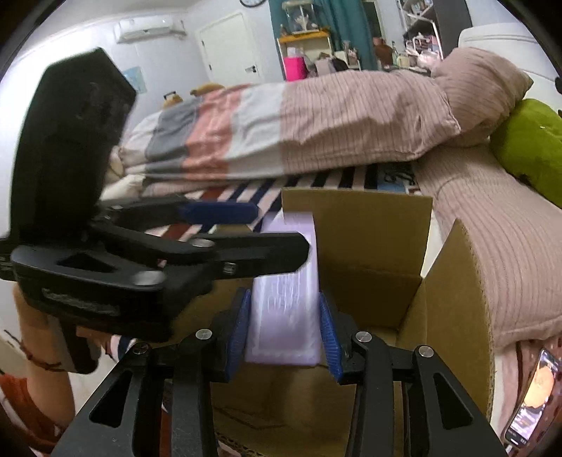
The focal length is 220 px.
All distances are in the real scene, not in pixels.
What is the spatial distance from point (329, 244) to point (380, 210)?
0.06 metres

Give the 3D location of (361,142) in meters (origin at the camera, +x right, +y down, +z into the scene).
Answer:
(0.176, -0.212, 0.416)

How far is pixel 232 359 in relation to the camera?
0.07m

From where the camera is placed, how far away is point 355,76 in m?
0.42

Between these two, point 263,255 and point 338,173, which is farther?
point 338,173

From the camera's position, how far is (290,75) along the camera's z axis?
2.01 metres

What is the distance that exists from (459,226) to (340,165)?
1.288 feet

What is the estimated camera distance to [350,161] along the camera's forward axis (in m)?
0.45

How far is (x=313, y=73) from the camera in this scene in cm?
196.4

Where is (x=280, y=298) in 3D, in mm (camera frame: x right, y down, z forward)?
(0, 30, 107)

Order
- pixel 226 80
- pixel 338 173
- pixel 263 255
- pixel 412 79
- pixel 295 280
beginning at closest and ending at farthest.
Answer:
pixel 263 255 → pixel 295 280 → pixel 412 79 → pixel 338 173 → pixel 226 80

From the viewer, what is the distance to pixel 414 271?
161mm

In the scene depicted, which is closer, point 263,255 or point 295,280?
point 263,255

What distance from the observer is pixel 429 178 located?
15.05 inches

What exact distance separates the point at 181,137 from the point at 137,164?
9.14 inches

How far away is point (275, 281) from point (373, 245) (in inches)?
4.01

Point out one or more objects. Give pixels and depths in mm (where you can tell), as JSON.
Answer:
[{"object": "open cardboard box", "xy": [457, 299], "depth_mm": 94}, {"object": "phone", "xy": [530, 394]}]

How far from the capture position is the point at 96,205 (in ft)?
0.32
